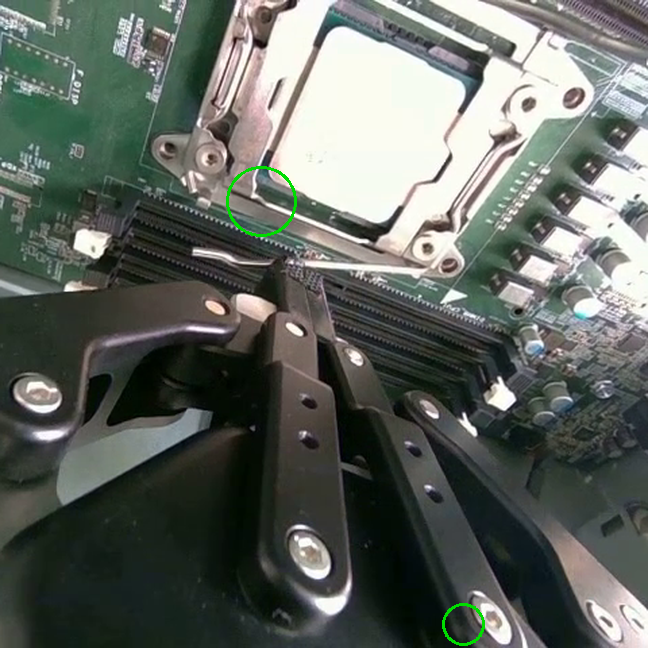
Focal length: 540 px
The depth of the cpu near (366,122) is 138 mm.
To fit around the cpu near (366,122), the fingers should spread 43 mm.
